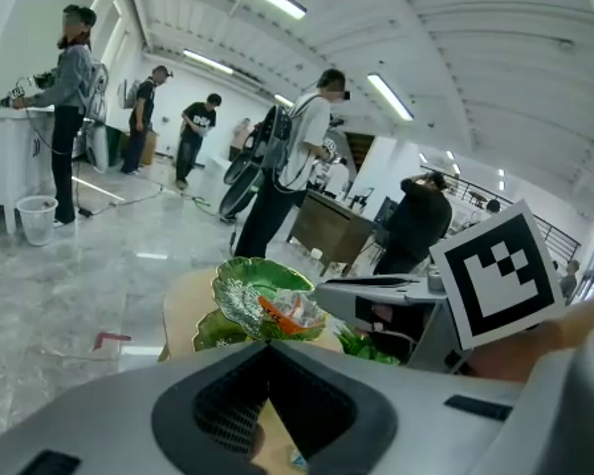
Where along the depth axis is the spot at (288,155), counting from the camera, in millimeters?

That's 1275 mm.

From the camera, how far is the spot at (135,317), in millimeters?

The spot at (135,317) sits about 752 mm away.

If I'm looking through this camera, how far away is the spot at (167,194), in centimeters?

It's about 231.6 cm away.

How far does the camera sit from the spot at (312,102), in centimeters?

It's about 117.8 cm away.

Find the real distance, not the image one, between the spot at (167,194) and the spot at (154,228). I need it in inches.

42.4 in or so.

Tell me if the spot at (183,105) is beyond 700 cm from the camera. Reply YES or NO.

NO

